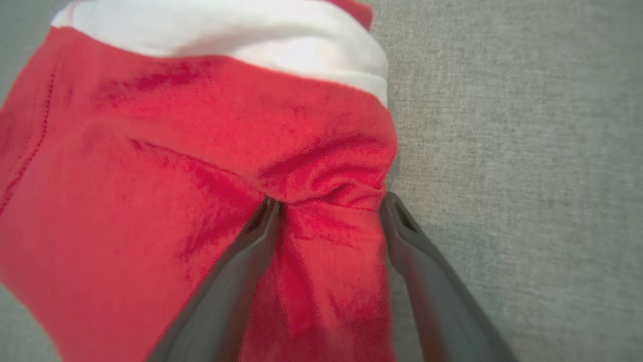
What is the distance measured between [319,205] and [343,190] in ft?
0.034

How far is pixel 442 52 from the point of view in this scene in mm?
106

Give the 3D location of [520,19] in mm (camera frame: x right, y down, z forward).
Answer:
(86, -69, 104)

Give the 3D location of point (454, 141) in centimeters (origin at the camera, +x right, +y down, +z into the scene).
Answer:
(5.1, -1.4, 9.6)

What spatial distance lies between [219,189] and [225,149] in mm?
18

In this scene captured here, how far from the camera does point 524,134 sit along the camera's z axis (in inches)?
3.60

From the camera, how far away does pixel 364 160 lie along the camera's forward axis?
8.8 centimetres

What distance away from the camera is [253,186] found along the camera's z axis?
100 mm

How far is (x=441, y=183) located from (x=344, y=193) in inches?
1.46

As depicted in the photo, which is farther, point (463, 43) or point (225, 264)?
point (463, 43)

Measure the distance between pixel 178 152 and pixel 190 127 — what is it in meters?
0.011

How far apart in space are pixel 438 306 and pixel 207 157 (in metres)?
0.091

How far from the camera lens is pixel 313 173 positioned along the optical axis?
90mm

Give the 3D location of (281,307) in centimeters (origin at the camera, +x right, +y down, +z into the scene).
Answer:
(-1.5, 4.8, 9.2)

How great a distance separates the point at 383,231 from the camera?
92 mm

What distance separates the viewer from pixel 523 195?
0.286 feet

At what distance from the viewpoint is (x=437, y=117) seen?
0.100m

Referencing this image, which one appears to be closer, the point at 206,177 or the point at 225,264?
the point at 225,264

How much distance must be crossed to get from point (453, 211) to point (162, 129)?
12.0cm

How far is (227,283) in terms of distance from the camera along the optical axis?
6.7 cm
